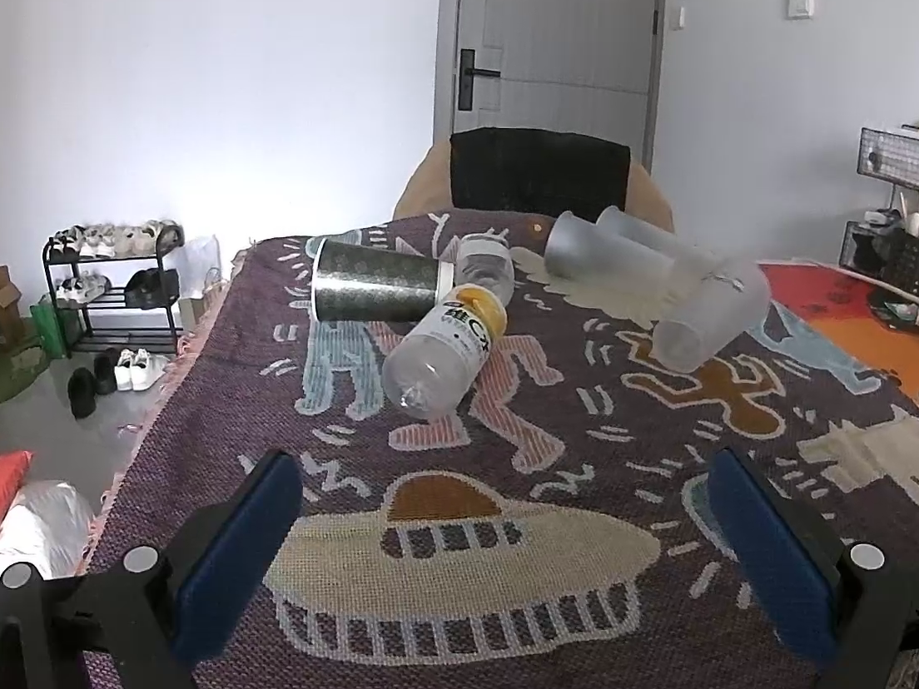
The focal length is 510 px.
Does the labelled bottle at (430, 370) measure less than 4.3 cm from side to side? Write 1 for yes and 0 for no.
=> 0
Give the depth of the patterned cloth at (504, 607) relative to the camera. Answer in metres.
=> That's 0.229 m.
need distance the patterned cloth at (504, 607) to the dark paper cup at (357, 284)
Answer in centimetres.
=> The distance is about 33.2 cm.
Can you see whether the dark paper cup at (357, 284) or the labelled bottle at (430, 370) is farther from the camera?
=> That would be the dark paper cup.
